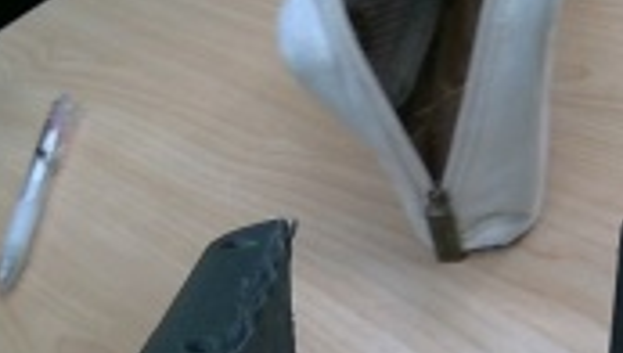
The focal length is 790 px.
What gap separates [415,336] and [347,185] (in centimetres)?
8.9

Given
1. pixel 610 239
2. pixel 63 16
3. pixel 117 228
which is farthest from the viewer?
pixel 63 16

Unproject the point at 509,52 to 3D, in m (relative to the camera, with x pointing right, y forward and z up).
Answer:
(0.057, 0.222, 0.035)

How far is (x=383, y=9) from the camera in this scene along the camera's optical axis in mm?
282

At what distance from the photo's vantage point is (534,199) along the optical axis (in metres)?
0.263

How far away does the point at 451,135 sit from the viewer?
24.7cm

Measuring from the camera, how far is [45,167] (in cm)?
41.0

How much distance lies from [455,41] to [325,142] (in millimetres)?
72

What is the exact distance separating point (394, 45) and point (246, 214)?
0.101 m

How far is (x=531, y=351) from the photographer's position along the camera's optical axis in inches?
9.27

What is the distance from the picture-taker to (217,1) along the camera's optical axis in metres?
0.505

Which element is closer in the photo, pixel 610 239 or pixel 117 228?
pixel 610 239

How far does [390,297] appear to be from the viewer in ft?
0.892

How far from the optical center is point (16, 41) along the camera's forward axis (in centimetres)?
56.7

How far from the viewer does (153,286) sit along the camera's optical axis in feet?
1.054

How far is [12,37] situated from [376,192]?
0.359 meters

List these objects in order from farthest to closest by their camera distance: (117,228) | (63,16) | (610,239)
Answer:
(63,16) > (117,228) > (610,239)

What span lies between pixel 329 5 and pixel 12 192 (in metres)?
0.245

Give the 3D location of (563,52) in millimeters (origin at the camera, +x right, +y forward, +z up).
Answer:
(113, 345, 56)

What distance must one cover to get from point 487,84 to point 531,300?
74 millimetres

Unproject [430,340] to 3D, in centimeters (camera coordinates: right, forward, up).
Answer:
(4.0, 25.3, -5.4)
